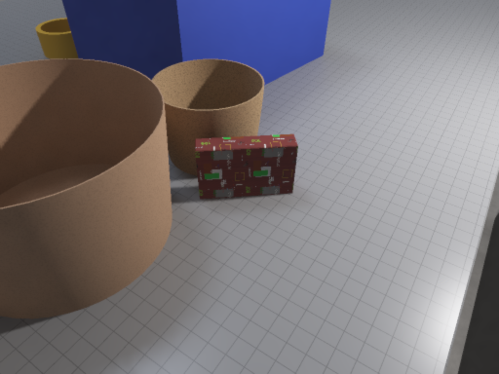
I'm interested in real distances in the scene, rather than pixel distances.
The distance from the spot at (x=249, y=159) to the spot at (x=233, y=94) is 5.8 inches.
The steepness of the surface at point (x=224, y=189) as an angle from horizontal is 90 degrees.
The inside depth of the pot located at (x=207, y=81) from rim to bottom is 3.7 inches.
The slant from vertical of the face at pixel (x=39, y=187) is 90 degrees.
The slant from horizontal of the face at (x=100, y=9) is 90 degrees.
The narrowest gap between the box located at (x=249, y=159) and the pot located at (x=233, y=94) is 0.3 inches.
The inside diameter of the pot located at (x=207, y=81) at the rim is 5.0 inches.
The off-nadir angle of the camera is 49 degrees.
